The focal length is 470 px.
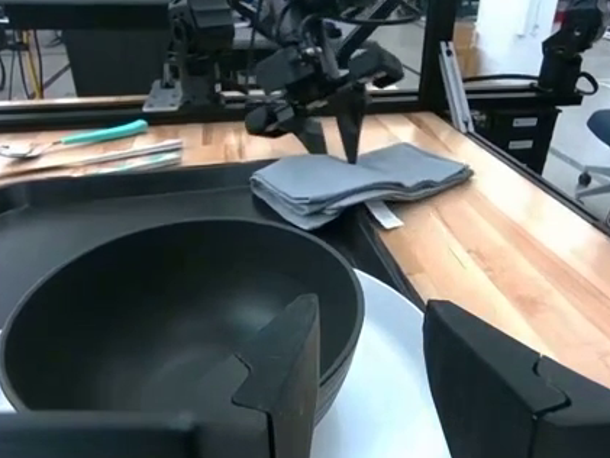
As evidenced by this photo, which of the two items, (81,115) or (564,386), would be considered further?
(81,115)

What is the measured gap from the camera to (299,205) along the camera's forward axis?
431 millimetres

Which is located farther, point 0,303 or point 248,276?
point 0,303

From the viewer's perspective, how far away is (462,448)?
80 mm

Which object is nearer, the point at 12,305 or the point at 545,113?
the point at 12,305

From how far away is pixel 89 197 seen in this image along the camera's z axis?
0.49m

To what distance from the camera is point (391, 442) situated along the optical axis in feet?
0.77

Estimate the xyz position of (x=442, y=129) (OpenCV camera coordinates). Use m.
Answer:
(0.198, -0.143, 0.666)

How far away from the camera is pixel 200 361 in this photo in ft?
0.89

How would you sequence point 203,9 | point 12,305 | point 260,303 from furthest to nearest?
point 203,9, point 12,305, point 260,303

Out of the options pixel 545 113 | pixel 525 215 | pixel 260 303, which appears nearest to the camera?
pixel 260 303

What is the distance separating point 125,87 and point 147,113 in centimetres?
247.7

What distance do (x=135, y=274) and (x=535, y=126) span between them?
72.8cm

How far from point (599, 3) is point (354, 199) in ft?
1.73

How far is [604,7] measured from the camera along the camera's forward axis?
656 mm

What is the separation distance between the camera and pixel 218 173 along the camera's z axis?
0.52m

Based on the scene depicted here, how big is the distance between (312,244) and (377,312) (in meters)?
0.08

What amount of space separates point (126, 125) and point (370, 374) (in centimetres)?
51.8

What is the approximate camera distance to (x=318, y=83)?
0.49 m

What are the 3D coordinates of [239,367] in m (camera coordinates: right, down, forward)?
(-0.010, 0.021, 0.071)

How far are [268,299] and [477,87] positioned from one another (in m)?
0.64

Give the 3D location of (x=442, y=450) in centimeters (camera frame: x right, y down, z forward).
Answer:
(6.9, 11.0, 22.9)

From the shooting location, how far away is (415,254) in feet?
1.28
